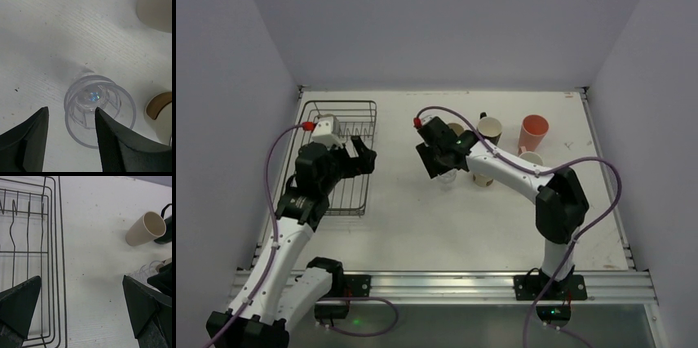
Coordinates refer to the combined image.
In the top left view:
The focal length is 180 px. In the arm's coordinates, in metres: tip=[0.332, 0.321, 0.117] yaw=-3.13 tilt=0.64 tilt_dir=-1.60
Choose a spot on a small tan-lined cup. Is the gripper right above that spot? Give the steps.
Small tan-lined cup: at (168, 108)
Going straight down, the gripper lands at: (69, 79)
Gap right in the picture ~ 0.122 m
Gap up in the picture ~ -0.027 m
Picture right, in the arm's axes = (cos(yaw), sin(yaw)) = (cos(-3.13), sin(-3.13)) = (-1.000, -0.012)
Picture up, in the arm's axes = (-sin(yaw), cos(yaw)) = (0.012, -1.000)
Move = gap right * picture right + gap up * picture up = 0.122 * (-1.000, -0.012) + (-0.027) * (0.012, -1.000) = (-0.122, 0.026) m
Target = tip + move = (0.332, 0.321) + (-0.122, 0.026) = (0.210, 0.347) m
Length of the move = sqrt((-0.122)**2 + 0.026**2) = 0.125 m
Lined up (within 0.02 m)? 0.125 >= 0.02, so no
